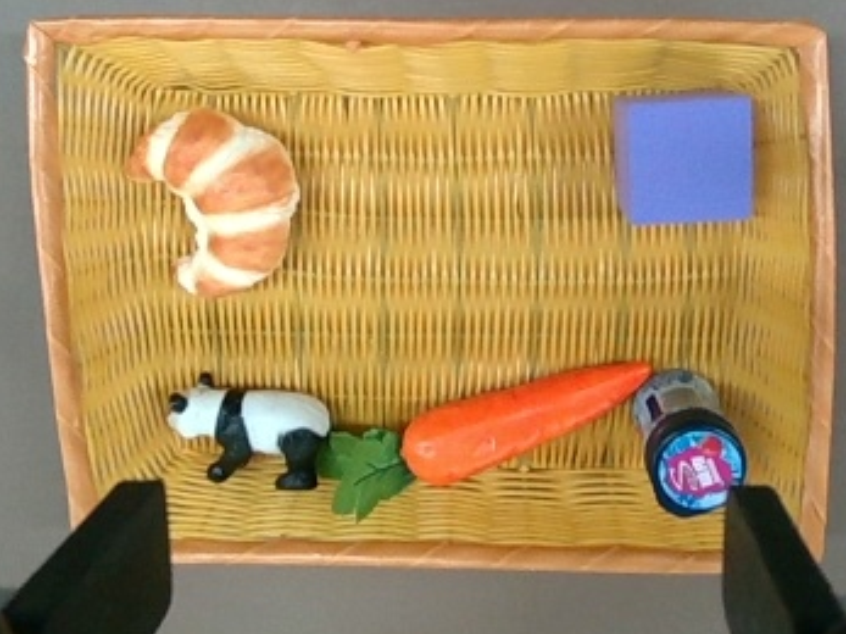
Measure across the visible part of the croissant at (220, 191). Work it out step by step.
Real span ≈ 9.5 cm
Edge pixels: (183, 113), (262, 279)
Span in the image = sqrt((262 - 183)^2 + (279 - 113)^2) = 184 px
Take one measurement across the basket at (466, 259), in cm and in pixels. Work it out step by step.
Real span ≈ 39.7 cm
Edge pixels: (45, 296), (832, 296)
Span in the image = 832 - 45 = 787 px
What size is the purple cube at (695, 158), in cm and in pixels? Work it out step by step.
Real span ≈ 6.6 cm
Edge pixels: (618, 158), (754, 158)
Span in the image = 754 - 618 = 136 px
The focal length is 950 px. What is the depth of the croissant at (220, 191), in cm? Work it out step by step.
Distance = focal length * real span / span in the image = 950 * 9.5 / 184 = 49.0 cm
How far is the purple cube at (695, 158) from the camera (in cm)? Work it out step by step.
Distance = focal length * real span / span in the image = 950 * 6.6 / 136 = 46.1 cm
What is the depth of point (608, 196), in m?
0.525
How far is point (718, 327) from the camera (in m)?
0.531
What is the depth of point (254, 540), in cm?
49.8
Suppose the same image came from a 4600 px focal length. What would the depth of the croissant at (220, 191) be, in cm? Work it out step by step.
Distance = focal length * real span / span in the image = 4600 * 9.5 / 184 = 237.5 cm
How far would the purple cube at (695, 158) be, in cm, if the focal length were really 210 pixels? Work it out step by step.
Distance = focal length * real span / span in the image = 210 * 6.6 / 136 = 10.2 cm
